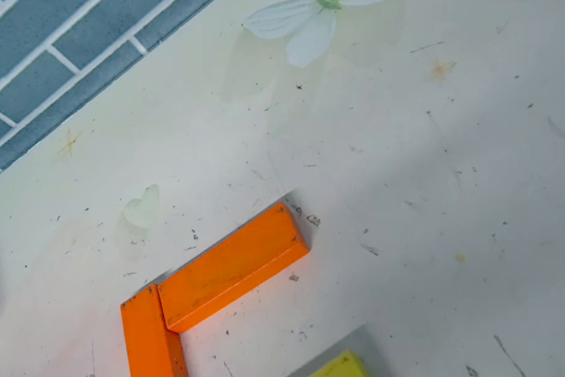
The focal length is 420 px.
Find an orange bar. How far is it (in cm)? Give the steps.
Position in the image: (266, 244)
Opposite edges: (165, 313), (296, 225)
Size in pixels = √((296 − 165)² + (313 − 225)²) = 158 px
Physical size ≈ 9.0 cm
Distance from the camera = focal length × physical size ÷ size in pixels = 420 × 9.0 ÷ 158 = 23.9 cm
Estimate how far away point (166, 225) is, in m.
0.289
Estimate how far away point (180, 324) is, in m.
0.238
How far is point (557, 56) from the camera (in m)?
0.201
